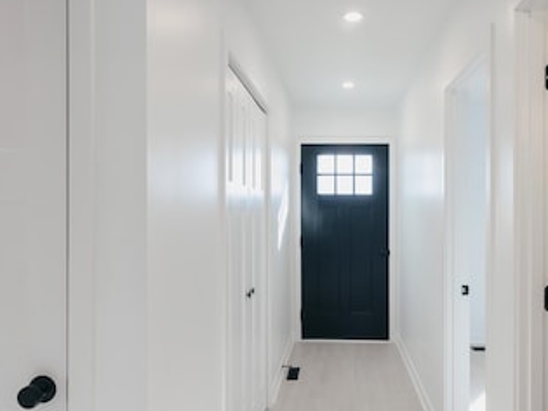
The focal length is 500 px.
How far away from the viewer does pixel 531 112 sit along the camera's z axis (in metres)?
1.68

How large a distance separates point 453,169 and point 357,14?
1.06 m

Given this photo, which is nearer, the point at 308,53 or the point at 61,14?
the point at 61,14

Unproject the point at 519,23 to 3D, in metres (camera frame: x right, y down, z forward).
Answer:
(0.85, -0.62, 1.73)

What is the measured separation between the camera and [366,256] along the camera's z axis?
17.7 ft

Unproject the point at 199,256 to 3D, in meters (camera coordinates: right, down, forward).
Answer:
(-0.26, 0.19, 1.86)

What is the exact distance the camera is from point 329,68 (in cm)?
412

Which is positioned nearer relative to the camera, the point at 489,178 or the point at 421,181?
the point at 489,178

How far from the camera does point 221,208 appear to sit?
2.22 metres

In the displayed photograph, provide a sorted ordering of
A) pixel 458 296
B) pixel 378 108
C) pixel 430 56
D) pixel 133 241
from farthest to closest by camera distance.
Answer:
pixel 378 108
pixel 430 56
pixel 458 296
pixel 133 241

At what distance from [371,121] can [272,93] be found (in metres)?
1.89

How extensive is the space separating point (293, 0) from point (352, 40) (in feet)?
2.42

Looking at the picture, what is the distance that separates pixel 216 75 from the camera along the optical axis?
2.20 m

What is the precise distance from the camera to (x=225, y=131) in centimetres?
230

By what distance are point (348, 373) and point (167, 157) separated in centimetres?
334

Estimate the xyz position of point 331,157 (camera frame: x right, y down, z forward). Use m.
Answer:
(0.65, -0.51, 5.54)

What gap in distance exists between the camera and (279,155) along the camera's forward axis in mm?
4458

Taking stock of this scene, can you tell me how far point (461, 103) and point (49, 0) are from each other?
7.55ft

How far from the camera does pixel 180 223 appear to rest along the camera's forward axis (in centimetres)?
163

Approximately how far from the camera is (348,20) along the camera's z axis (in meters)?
3.09

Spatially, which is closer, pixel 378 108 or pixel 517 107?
pixel 517 107

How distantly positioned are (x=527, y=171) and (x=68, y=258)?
1.45m

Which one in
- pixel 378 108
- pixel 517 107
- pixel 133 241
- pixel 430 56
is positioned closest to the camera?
pixel 133 241
